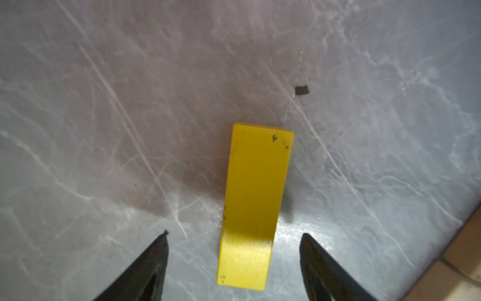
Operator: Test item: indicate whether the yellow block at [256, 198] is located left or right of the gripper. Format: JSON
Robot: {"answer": "right"}
